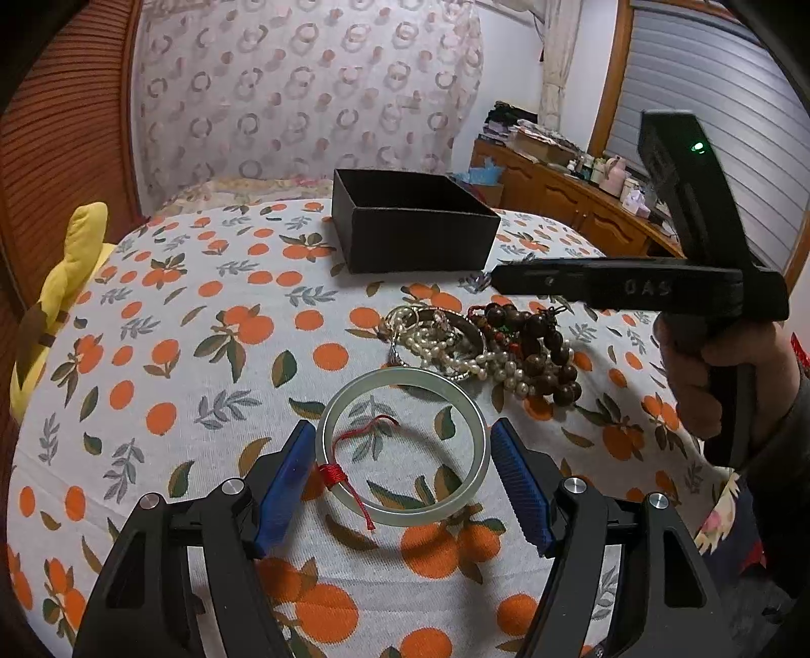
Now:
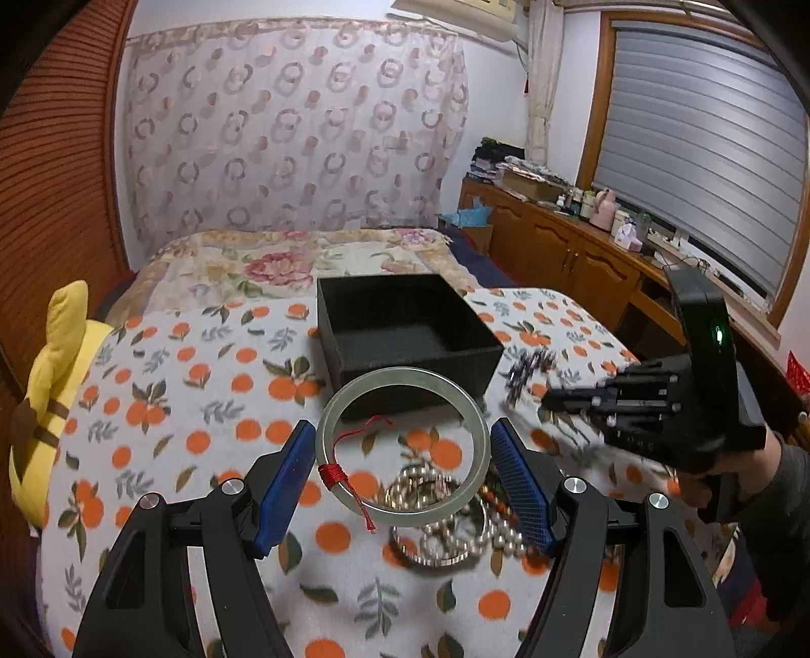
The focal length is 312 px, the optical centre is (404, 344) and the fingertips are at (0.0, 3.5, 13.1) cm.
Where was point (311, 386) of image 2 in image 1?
[323, 250]
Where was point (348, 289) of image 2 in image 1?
[362, 180]
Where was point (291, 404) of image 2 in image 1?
[304, 261]
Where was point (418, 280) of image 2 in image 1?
[427, 179]
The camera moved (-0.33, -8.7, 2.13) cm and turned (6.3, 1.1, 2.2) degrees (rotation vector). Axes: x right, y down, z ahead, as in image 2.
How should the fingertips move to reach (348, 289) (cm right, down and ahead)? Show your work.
Match in image 1: (362, 180)
Lens distortion: too large to triangulate
Depth by eye ≈ 29.6 cm
Right of the camera = (x - centre x) · depth / focal length = (348 - 404) · 29.6 / 312 = -5.3 cm
Down from the camera = (y - centre y) · depth / focal length = (289 - 344) · 29.6 / 312 = -5.2 cm
From the fingertips = (right, down, depth) - fingertips = (-5.3, -5.2, 29.6) - (0.0, 3.5, 13.1) = (-5.3, -8.7, 16.5) cm
If I closed now, would that point be between the fingertips? no
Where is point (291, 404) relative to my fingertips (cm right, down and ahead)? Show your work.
Match in image 1: (304, 261)
Lens distortion: too large to triangulate
Depth by eye ≈ 23.3 cm
Right of the camera ≈ -8.9 cm
Down from the camera ≈ 4.8 cm
From the fingertips = (right, down, depth) - fingertips = (-8.9, 4.8, 23.3) - (0.0, 3.5, 13.1) = (-8.9, 1.3, 10.2) cm
If I closed now, would that point be between the fingertips? no
